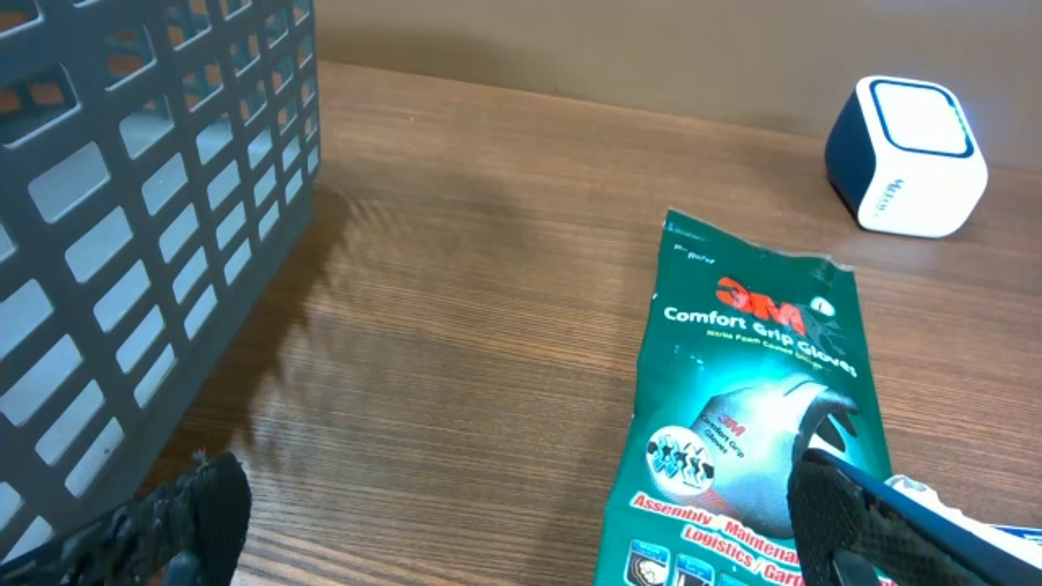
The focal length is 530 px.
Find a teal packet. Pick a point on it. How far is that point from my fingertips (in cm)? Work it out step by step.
Where the fingertips would meet: pixel (517, 481), depth ≈ 9.5 cm
Teal packet: pixel (754, 373), depth ≈ 27.9 cm
Forward = object depth − fingertip depth = 27.9 − 9.5 = 18.4 cm
Right of the fingertips ≈ 12.4 cm
Down from the fingertips ≈ 0.8 cm
Straight-line distance = √(forward² + right² + down²) = √(18.4² + 12.4² + 0.8²) = 22.2 cm
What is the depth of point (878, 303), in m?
0.37
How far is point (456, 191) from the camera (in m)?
0.43
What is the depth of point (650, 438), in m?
0.25
